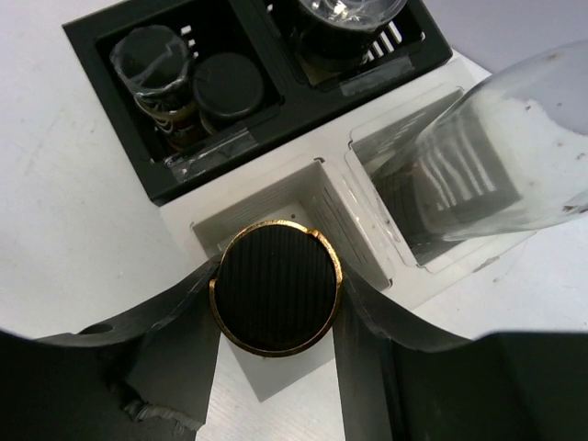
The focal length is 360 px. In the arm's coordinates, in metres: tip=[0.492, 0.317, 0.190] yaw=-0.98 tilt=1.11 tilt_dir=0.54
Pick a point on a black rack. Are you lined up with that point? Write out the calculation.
Black rack: pixel (101, 46)
Spot straight below the gripper: (279, 266)
Gap right in the picture ~ -0.096 m
Gap up in the picture ~ 0.120 m
Picture right, in the arm's axes = (cos(yaw), sin(yaw)) = (cos(-0.98), sin(-0.98)) = (0.557, -0.830)
Picture up, in the arm's axes = (-sin(yaw), cos(yaw)) = (0.830, 0.557)
Move = gap right * picture right + gap up * picture up = -0.096 * (0.557, -0.830) + 0.120 * (0.830, 0.557) = (0.046, 0.147) m
New position = tip + move = (0.492, 0.317) + (0.046, 0.147) = (0.538, 0.464) m
Distance to move = sqrt(0.046**2 + 0.147**2) = 0.154 m
Lined up (within 0.02 m)? 0.154 >= 0.02, so no
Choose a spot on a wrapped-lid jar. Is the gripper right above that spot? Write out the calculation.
Wrapped-lid jar: pixel (152, 55)
Spot straight below the gripper: (279, 266)
Gap right in the picture ~ -0.068 m
Gap up in the picture ~ 0.113 m
Picture right, in the arm's axes = (cos(yaw), sin(yaw)) = (cos(-0.98), sin(-0.98)) = (0.557, -0.830)
Picture up, in the arm's axes = (-sin(yaw), cos(yaw)) = (0.830, 0.557)
Move = gap right * picture right + gap up * picture up = -0.068 * (0.557, -0.830) + 0.113 * (0.830, 0.557) = (0.056, 0.119) m
New position = tip + move = (0.492, 0.317) + (0.056, 0.119) = (0.548, 0.436) m
Distance to move = sqrt(0.056**2 + 0.119**2) = 0.132 m
Lined up (within 0.02 m)? 0.132 >= 0.02, so no
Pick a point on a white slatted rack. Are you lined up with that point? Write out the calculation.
White slatted rack: pixel (367, 239)
Spot straight below the gripper: (279, 266)
Gap right in the picture ~ 0.047 m
Gap up in the picture ~ 0.018 m
Picture right, in the arm's axes = (cos(yaw), sin(yaw)) = (cos(-0.98), sin(-0.98)) = (0.557, -0.830)
Picture up, in the arm's axes = (-sin(yaw), cos(yaw)) = (0.830, 0.557)
Move = gap right * picture right + gap up * picture up = 0.047 * (0.557, -0.830) + 0.018 * (0.830, 0.557) = (0.041, -0.029) m
New position = tip + move = (0.492, 0.317) + (0.041, -0.029) = (0.533, 0.288) m
Distance to move = sqrt(0.041**2 + (-0.029)**2) = 0.050 m
Lined up (within 0.02 m)? 0.050 >= 0.02, so no
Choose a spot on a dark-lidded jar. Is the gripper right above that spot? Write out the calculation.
Dark-lidded jar: pixel (227, 84)
Spot straight below the gripper: (279, 266)
Gap right in the picture ~ -0.028 m
Gap up in the picture ~ 0.098 m
Picture right, in the arm's axes = (cos(yaw), sin(yaw)) = (cos(-0.98), sin(-0.98)) = (0.557, -0.830)
Picture up, in the arm's axes = (-sin(yaw), cos(yaw)) = (0.830, 0.557)
Move = gap right * picture right + gap up * picture up = -0.028 * (0.557, -0.830) + 0.098 * (0.830, 0.557) = (0.066, 0.078) m
New position = tip + move = (0.492, 0.317) + (0.066, 0.078) = (0.558, 0.395) m
Distance to move = sqrt(0.066**2 + 0.078**2) = 0.102 m
Lined up (within 0.02 m)? 0.102 >= 0.02, so no
